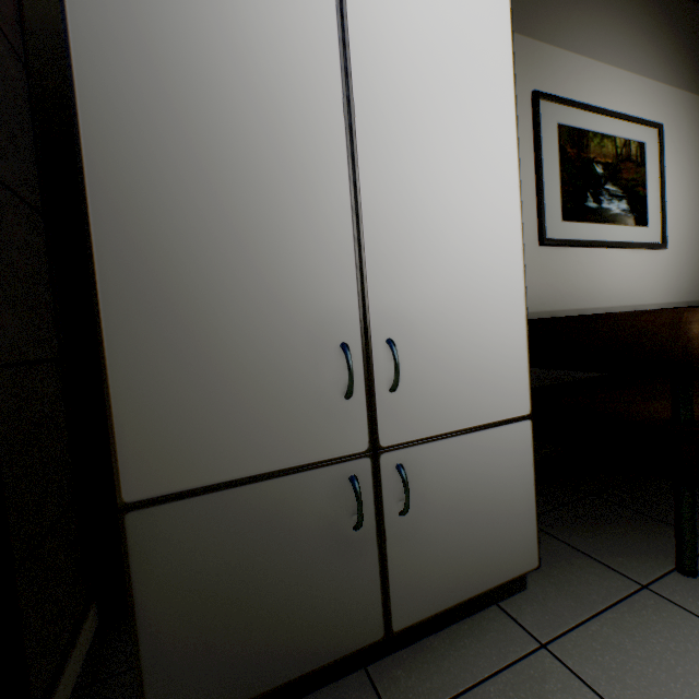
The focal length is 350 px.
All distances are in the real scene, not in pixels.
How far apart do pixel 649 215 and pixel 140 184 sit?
10.5 feet

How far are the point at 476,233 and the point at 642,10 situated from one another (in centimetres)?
296

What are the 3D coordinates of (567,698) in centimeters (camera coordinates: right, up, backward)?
(55, -89, -89)

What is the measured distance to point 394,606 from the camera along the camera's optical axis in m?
0.99

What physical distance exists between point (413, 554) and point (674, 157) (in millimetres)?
3457

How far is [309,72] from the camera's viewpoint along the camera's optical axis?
872mm

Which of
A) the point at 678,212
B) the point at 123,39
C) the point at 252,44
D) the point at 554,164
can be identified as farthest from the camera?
the point at 678,212

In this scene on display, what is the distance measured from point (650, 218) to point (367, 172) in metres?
2.69

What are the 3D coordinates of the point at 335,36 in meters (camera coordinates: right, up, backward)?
(-0.04, 0.80, -0.90)

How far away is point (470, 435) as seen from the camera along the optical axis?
1.08 meters

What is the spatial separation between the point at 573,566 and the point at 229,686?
1.27 metres

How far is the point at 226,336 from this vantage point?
808 mm

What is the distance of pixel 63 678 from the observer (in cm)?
97

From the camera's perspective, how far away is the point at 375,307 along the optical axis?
0.95 m

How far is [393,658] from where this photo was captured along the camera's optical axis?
1.03m

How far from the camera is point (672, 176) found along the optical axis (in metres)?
2.63

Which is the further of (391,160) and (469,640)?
(469,640)

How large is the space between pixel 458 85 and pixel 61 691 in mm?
2045

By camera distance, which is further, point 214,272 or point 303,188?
point 303,188

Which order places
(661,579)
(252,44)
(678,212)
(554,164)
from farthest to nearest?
1. (678,212)
2. (554,164)
3. (661,579)
4. (252,44)

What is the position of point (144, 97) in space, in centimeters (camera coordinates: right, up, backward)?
(-43, 53, -74)

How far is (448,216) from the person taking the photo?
1041mm

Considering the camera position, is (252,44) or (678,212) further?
(678,212)
